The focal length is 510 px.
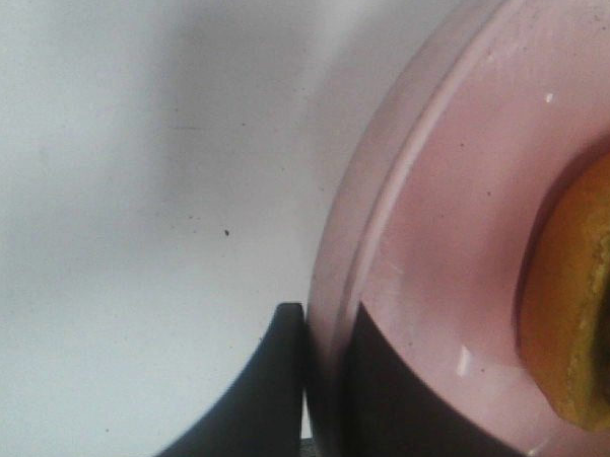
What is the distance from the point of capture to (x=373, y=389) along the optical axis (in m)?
0.08

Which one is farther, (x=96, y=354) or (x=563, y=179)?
(x=96, y=354)

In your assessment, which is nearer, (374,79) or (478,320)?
(478,320)

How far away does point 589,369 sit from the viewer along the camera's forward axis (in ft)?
0.46

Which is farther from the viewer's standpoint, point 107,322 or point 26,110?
point 107,322

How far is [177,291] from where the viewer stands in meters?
0.18

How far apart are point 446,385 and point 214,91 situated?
0.368ft

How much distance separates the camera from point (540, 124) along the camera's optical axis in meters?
0.13

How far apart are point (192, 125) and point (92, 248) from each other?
0.163 feet

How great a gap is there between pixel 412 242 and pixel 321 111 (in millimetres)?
75

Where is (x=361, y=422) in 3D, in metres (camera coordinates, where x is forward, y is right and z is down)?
(0.072, 0.008, 0.027)

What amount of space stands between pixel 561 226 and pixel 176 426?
0.15 m

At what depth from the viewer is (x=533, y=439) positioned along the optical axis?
0.16 metres

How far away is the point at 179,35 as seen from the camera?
15.1 cm

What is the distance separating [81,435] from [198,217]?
3.37 inches

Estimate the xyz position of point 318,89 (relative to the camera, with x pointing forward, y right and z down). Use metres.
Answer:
(0.178, 0.005, -0.049)

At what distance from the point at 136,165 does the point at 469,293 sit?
10.6cm

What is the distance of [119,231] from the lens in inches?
6.40

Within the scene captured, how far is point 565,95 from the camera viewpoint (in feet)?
0.43

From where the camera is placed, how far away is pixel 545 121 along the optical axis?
13.1 cm

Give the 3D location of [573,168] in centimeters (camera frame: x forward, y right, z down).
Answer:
(14.3, 7.6, -1.7)
